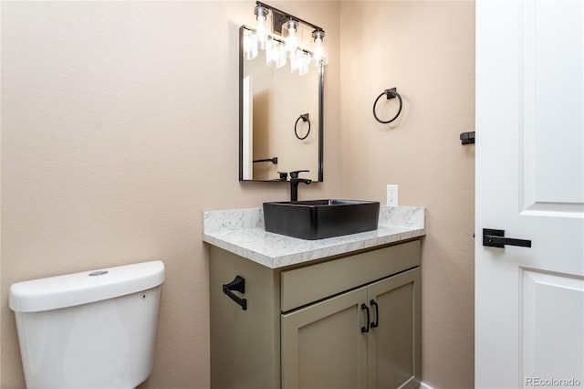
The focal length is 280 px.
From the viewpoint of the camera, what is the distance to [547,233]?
88 centimetres

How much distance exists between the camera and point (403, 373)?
1.32 meters

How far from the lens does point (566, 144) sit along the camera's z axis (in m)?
0.84

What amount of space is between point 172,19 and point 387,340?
1.66 meters

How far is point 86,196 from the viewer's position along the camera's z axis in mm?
1015

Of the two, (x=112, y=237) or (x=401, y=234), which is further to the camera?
(x=401, y=234)

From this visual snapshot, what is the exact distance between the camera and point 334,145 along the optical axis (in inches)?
69.7

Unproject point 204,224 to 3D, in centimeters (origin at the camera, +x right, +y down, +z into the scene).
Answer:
(-39, 13, 127)

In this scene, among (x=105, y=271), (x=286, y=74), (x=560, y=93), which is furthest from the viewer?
(x=286, y=74)

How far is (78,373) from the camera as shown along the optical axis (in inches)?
33.8

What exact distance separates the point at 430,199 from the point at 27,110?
1628 millimetres

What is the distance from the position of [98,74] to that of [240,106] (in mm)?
571

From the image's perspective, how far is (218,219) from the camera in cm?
130

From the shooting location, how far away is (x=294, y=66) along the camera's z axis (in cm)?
155

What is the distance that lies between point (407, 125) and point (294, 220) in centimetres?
80

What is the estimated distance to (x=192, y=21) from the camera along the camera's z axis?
1236 millimetres

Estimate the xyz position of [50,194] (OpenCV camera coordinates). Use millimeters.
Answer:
(-818, -2, 956)

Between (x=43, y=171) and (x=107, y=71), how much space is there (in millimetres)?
419

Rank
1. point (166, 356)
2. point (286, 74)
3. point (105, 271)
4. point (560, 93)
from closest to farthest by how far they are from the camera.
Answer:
point (560, 93)
point (105, 271)
point (166, 356)
point (286, 74)

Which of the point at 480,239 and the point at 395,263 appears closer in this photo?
the point at 480,239

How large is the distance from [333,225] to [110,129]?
0.92m

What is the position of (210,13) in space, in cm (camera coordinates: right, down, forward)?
(-37, -82, 128)
